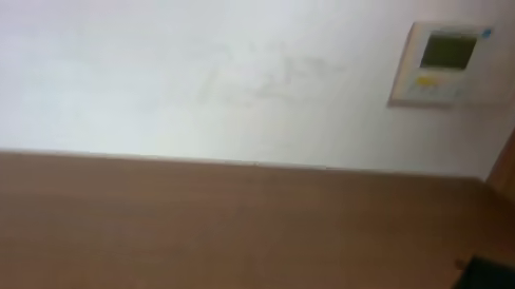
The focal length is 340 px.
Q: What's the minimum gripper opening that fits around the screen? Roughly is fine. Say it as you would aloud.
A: six centimetres
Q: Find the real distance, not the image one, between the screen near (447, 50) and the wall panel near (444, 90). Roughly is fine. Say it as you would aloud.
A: seven centimetres
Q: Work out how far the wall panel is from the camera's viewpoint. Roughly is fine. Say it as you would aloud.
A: fifty-nine centimetres
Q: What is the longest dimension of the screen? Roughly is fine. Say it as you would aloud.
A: eight centimetres
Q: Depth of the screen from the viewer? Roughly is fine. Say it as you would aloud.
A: fifty-five centimetres
